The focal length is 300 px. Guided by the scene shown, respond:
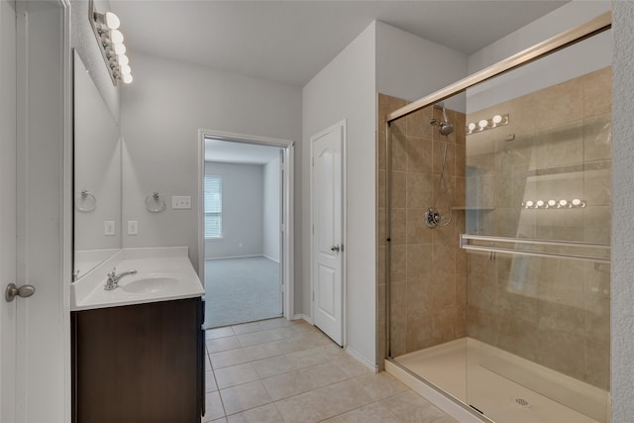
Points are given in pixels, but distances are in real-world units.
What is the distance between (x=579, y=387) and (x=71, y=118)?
3.15m

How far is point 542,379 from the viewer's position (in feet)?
6.39

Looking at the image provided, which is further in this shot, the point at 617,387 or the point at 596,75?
the point at 596,75

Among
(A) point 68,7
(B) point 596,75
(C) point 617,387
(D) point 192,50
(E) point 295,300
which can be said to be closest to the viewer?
(C) point 617,387

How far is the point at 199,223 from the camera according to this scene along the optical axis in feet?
9.36

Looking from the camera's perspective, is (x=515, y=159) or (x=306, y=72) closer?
(x=515, y=159)

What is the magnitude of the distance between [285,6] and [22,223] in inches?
78.4

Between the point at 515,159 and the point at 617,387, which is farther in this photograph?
the point at 515,159

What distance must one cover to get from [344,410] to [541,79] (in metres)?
2.60

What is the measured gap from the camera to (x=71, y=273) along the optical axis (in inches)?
52.7

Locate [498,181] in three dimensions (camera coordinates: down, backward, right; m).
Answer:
(-0.22, -2.23, 1.37)

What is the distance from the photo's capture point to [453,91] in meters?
1.86

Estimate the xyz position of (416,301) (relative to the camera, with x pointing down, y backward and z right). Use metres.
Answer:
(0.75, -2.45, 0.82)

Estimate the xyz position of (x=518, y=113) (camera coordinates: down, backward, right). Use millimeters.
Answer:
(-735, -2217, 1511)

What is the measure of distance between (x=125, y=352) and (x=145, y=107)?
213 centimetres

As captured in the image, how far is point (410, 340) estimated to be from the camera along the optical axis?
2.42m

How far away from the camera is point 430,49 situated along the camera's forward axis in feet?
8.41

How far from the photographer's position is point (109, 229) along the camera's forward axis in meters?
2.11

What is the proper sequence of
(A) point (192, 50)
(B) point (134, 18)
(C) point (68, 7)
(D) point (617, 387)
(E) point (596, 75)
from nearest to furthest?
(D) point (617, 387) < (C) point (68, 7) < (E) point (596, 75) < (B) point (134, 18) < (A) point (192, 50)

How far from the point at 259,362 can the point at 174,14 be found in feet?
8.92

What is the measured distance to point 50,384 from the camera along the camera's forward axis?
3.77 ft

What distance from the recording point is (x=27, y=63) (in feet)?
3.59

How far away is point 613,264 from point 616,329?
0.41ft
